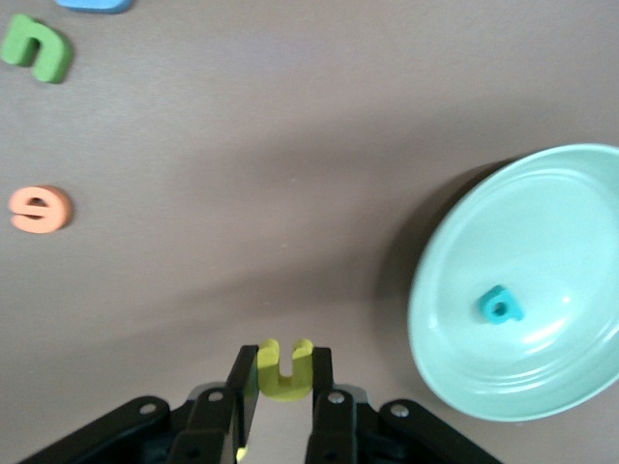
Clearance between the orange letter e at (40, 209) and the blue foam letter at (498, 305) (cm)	26.1cm
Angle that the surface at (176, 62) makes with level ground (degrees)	0 degrees
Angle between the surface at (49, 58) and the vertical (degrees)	88 degrees
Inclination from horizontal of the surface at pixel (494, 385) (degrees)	24 degrees
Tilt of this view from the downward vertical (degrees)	18 degrees
